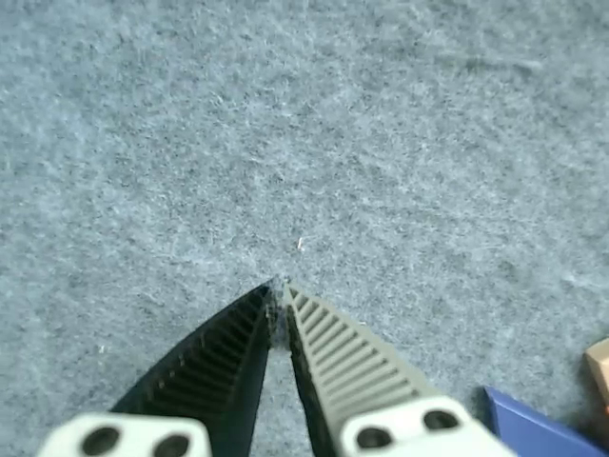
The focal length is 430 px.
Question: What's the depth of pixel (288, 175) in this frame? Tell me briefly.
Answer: About 139 mm.

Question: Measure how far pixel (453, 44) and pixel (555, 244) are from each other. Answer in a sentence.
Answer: The distance is about 75 mm.

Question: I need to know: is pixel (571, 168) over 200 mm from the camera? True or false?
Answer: False

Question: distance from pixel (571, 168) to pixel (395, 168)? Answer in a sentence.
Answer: That's roughly 57 mm.

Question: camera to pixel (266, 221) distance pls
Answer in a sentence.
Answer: It's about 144 mm away.

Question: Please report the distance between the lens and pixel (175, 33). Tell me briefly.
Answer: About 128 mm.

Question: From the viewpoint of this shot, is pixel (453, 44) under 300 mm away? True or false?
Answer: True

